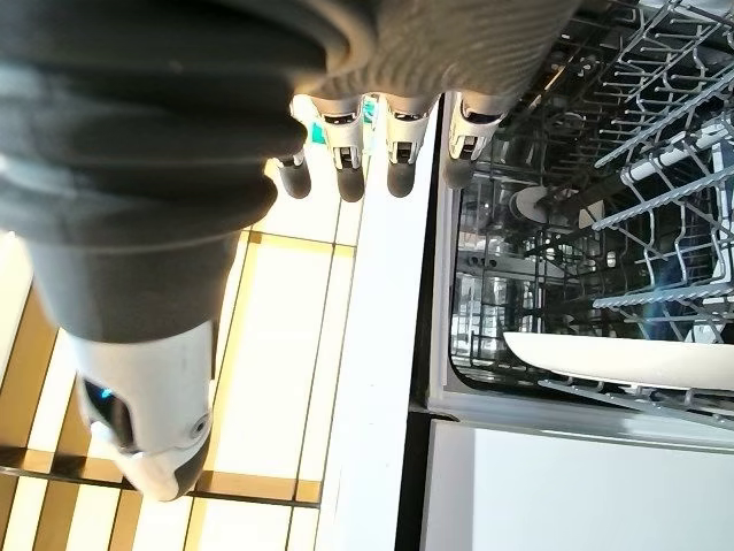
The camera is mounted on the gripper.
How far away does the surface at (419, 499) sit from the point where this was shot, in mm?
275 millimetres
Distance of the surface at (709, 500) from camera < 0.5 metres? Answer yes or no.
yes
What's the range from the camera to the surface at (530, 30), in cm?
7.1 centimetres
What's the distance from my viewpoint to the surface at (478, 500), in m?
0.266 metres
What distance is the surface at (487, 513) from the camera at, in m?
0.264 metres
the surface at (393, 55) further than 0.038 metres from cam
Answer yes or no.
yes
